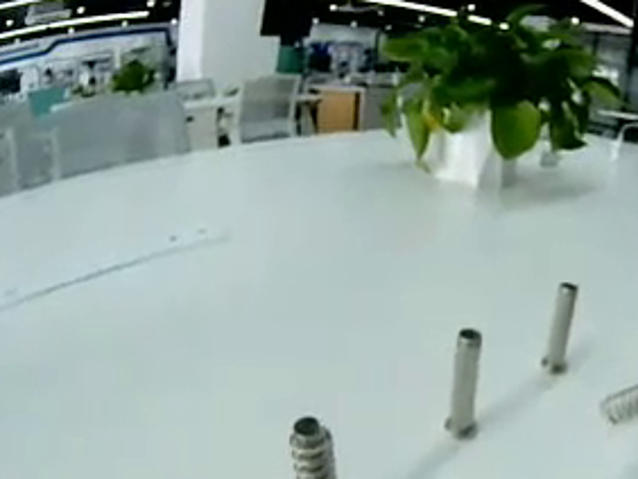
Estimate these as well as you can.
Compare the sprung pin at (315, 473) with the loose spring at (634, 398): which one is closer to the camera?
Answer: The sprung pin.
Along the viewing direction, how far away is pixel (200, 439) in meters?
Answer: 0.231 m.
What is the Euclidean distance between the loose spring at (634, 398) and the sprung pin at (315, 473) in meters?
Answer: 0.191 m.
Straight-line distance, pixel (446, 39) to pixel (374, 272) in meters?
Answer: 0.456 m.
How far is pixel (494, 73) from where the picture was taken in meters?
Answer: 0.610 m.
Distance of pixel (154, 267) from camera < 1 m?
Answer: Yes.
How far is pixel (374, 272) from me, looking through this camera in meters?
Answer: 0.419 m.
